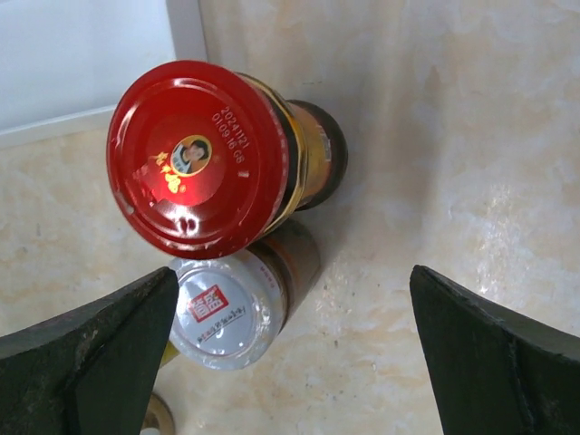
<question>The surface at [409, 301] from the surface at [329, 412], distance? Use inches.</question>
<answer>4.1 inches.</answer>
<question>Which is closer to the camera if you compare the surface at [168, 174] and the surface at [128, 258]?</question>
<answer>The surface at [168, 174].</answer>
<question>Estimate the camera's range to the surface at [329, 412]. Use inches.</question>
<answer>11.1 inches.</answer>
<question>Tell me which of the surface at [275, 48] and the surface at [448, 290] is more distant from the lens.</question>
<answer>The surface at [275, 48].</answer>
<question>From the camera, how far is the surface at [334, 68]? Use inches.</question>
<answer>9.5 inches.</answer>
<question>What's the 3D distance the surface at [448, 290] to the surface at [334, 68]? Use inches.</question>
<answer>6.8 inches.</answer>
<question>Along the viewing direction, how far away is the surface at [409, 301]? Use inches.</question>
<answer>9.9 inches.</answer>
